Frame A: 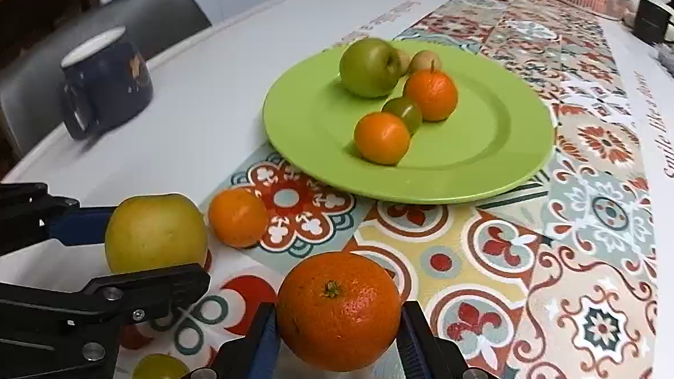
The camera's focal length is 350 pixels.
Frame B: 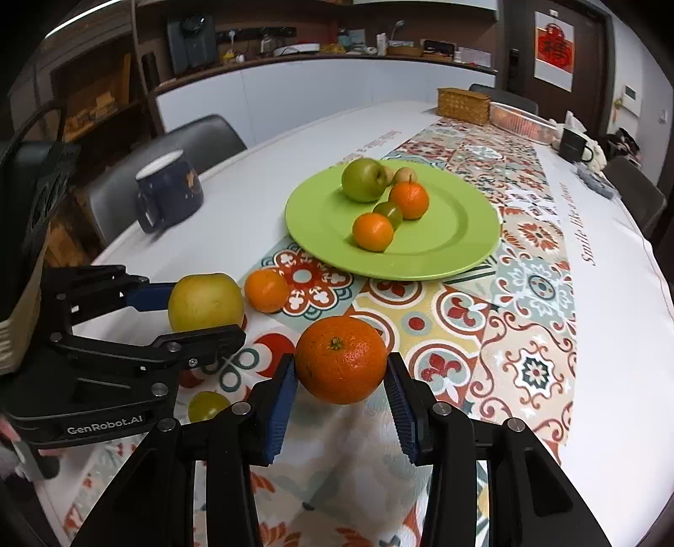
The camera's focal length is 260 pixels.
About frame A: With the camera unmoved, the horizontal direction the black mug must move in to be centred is right.
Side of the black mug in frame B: left.
